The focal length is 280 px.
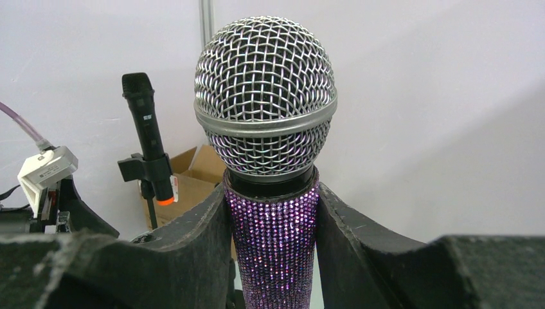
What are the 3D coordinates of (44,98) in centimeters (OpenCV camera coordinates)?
(-49.3, -12.3, 58.6)

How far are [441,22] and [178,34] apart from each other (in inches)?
26.31

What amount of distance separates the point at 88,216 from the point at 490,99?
2.394ft

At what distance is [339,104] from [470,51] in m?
0.285

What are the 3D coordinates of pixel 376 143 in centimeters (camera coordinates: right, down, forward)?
(25.2, -3.1, 68.2)

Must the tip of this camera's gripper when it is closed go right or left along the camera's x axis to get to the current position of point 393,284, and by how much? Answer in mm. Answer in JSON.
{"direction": "right", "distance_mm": 24}

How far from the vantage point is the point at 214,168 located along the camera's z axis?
903mm

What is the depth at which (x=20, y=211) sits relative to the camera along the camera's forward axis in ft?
1.029

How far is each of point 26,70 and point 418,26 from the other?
79.8 cm

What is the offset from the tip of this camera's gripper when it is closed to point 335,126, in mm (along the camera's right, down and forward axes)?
(160, -94, 583)

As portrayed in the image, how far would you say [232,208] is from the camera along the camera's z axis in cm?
11.3

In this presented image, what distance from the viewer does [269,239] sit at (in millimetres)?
112

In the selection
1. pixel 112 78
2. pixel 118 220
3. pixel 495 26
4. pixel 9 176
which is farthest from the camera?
pixel 118 220

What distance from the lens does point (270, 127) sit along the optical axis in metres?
0.086

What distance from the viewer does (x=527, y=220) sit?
55.5cm

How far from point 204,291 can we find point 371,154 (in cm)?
67.5

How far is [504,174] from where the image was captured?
55.3 centimetres

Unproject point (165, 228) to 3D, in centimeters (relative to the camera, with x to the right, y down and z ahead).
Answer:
(-3.4, 2.2, 8.4)

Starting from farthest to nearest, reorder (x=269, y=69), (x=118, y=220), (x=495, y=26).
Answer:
(x=118, y=220)
(x=495, y=26)
(x=269, y=69)

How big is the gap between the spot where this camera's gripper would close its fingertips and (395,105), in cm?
56.9

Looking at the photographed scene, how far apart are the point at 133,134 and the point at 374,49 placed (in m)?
0.662

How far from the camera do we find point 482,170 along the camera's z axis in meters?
0.572

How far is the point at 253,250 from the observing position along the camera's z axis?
11.8cm

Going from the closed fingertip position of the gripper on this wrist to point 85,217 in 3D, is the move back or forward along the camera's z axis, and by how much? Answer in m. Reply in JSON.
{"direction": "forward", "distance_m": 0.249}

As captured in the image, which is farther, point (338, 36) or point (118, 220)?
point (118, 220)

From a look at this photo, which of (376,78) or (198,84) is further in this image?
(376,78)
